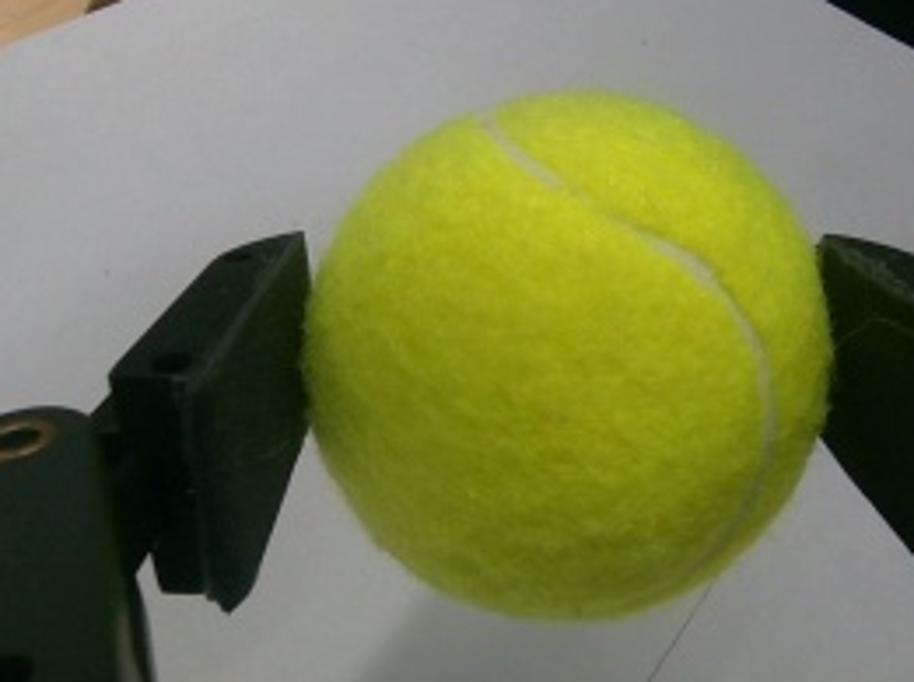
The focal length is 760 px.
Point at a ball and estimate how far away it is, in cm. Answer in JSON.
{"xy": [572, 354], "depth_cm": 8.2}
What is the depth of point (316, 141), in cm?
26.9
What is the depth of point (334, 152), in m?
0.268
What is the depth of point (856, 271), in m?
0.098
